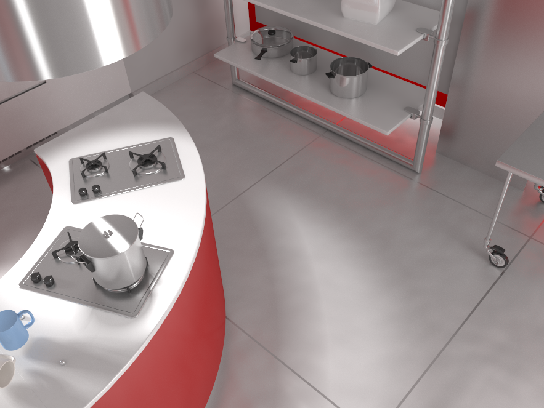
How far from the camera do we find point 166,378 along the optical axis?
1878 millimetres

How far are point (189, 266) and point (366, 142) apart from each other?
211cm

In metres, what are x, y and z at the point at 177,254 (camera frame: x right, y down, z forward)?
(-0.33, 0.18, 1.92)

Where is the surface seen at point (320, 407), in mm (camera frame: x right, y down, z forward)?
(214, 898, 2413)

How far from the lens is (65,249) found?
1928 mm

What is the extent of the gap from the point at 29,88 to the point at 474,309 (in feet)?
9.88

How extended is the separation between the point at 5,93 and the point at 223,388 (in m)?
2.33

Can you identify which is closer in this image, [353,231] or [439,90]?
[353,231]

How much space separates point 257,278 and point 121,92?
2.00 meters

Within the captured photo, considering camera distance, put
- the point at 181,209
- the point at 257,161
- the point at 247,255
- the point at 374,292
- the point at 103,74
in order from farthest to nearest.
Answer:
the point at 103,74 > the point at 257,161 > the point at 247,255 > the point at 374,292 > the point at 181,209

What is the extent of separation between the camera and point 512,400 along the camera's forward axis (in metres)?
2.41

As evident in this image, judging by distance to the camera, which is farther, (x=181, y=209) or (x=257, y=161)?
(x=257, y=161)

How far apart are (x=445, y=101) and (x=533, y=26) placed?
42.5 inches

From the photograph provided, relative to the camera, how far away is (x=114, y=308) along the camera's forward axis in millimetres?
1761

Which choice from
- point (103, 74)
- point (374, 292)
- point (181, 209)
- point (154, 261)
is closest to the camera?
point (154, 261)

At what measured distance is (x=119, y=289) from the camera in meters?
1.81

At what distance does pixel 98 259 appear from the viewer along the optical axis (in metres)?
1.67

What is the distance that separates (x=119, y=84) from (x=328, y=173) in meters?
1.74

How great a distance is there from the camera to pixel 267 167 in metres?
3.61

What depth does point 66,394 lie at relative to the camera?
1.56 meters

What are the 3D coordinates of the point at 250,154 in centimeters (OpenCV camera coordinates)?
(-15, -34, 372)

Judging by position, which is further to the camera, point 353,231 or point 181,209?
point 353,231

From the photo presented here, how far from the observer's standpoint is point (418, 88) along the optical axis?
11.4 feet
